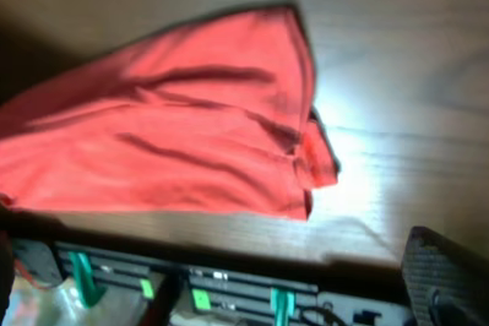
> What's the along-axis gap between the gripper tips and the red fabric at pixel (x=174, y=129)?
23.7 cm
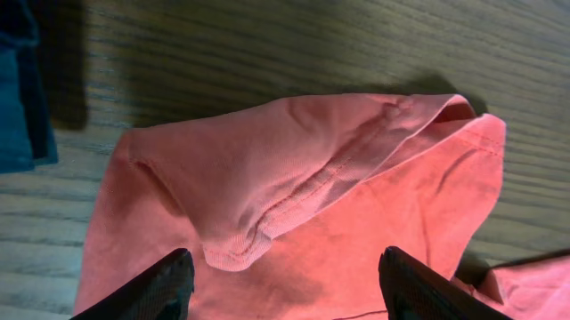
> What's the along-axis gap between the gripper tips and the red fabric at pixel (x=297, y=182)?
4.4 cm
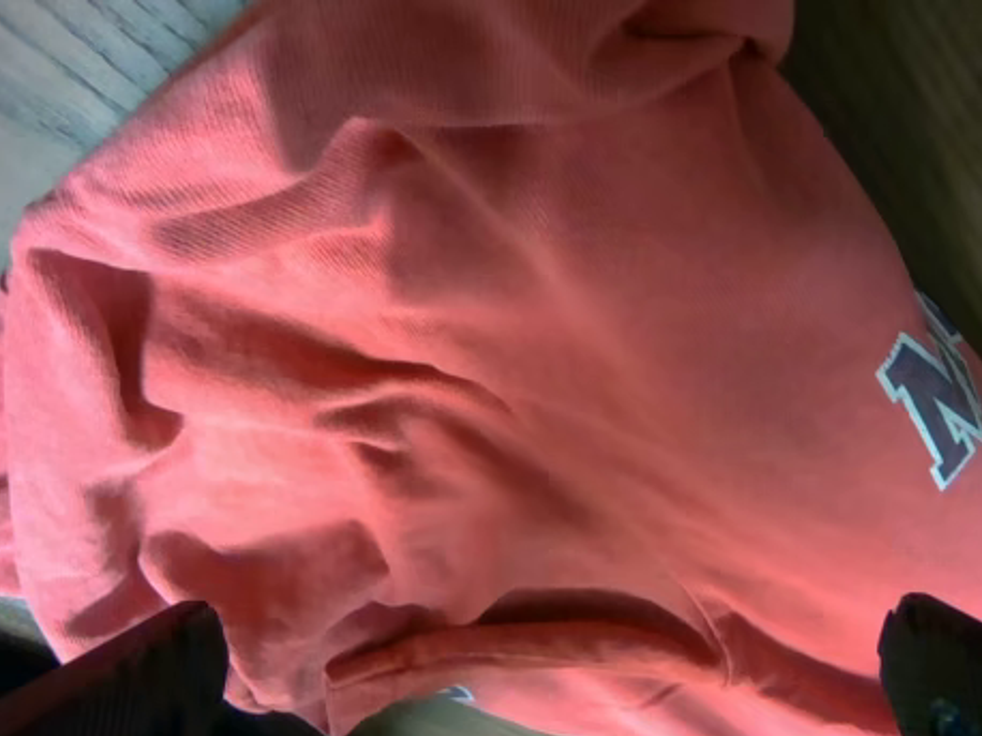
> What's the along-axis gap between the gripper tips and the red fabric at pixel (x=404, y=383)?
6.5 cm
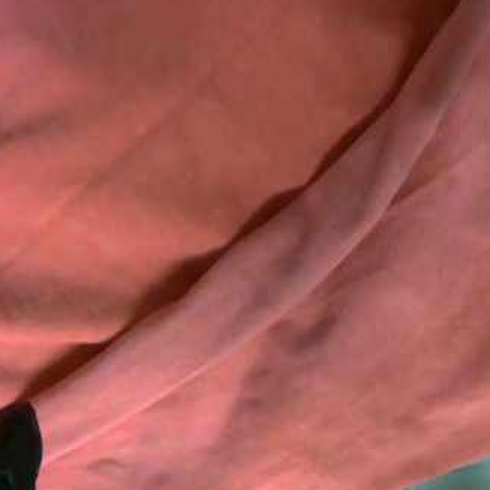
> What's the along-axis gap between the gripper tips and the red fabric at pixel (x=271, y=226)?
8.6 cm
